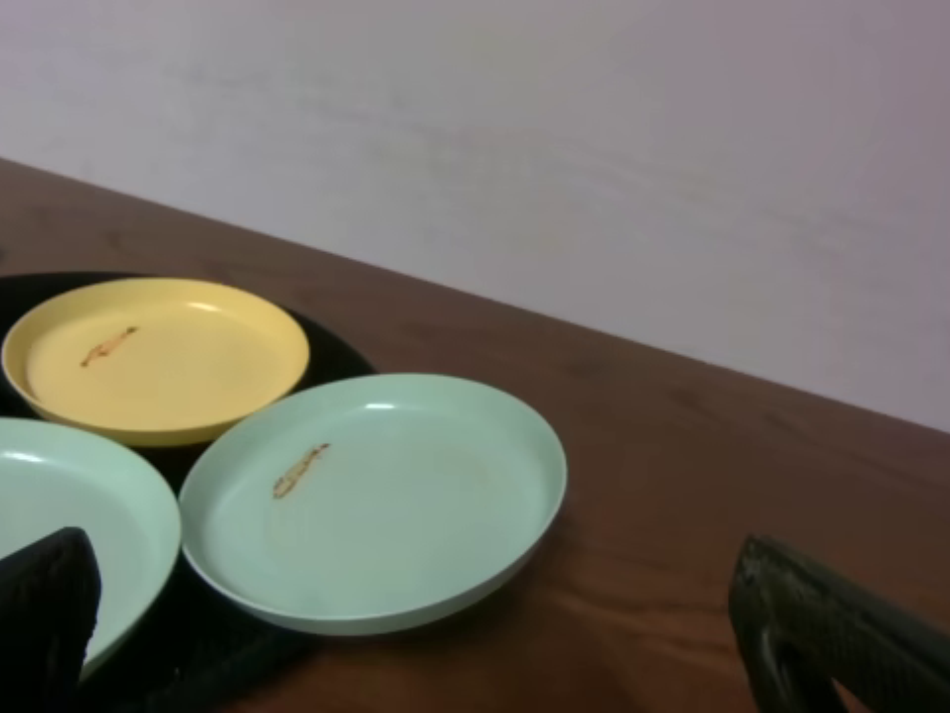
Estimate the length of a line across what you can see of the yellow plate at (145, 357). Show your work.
Actual size ≈ 17.9 cm
Edge pixels: (2, 361), (307, 361)
Apparent size = 307 − 2 = 305 px
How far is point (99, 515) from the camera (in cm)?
29.8
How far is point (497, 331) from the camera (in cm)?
56.5
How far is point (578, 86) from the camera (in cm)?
53.3
